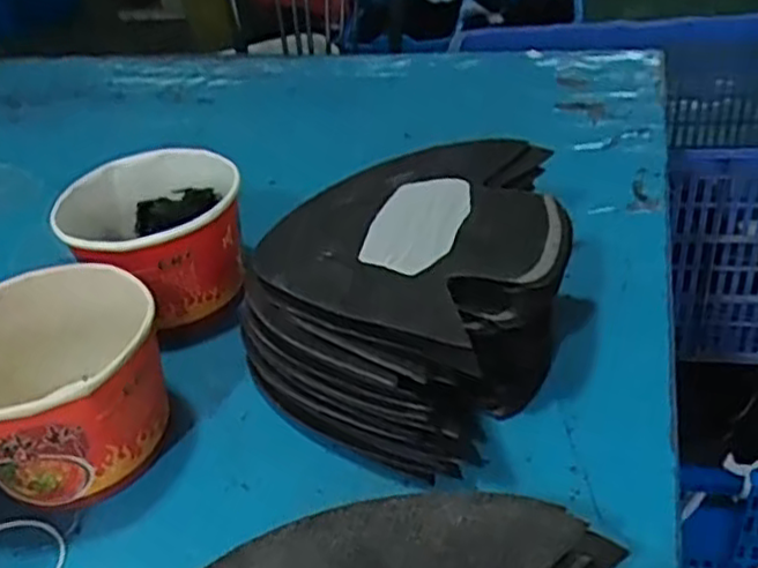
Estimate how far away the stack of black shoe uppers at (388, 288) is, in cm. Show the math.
Edge pixels: (433, 146), (433, 482)
Actual size ≈ 19.9 cm
Size in the image = 482 − 146 = 336 px
Focal length ≈ 780 px
Depth = focal length × actual size / size in the image = 780 × 19.9 / 336 = 46.2 cm
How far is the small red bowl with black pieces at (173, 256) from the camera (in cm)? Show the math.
Edge pixels: (51, 229), (241, 229)
Actual size ≈ 12.9 cm
Size in the image = 241 − 51 = 190 px
Depth = focal length × actual size / size in the image = 780 × 12.9 / 190 = 53.0 cm
